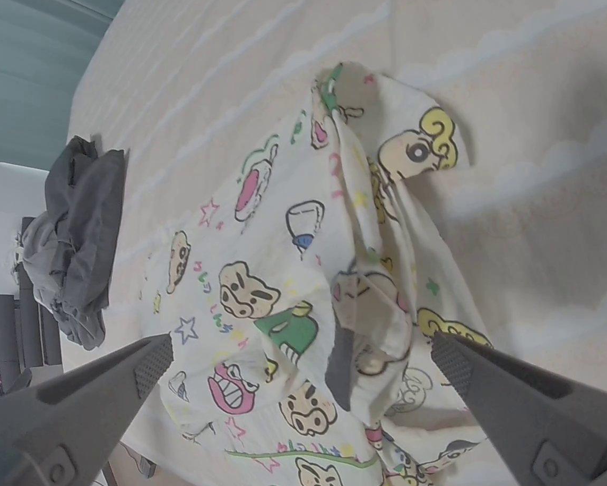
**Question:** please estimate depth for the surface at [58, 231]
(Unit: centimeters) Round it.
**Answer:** Around 45 cm

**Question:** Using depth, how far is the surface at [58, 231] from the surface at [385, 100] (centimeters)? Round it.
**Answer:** Around 64 cm

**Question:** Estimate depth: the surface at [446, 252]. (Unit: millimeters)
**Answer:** Around 114 mm

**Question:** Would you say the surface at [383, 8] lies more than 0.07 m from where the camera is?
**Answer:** Yep

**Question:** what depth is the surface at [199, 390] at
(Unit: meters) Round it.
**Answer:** Around 0.20 m

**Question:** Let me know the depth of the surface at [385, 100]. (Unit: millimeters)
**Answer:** Around 138 mm

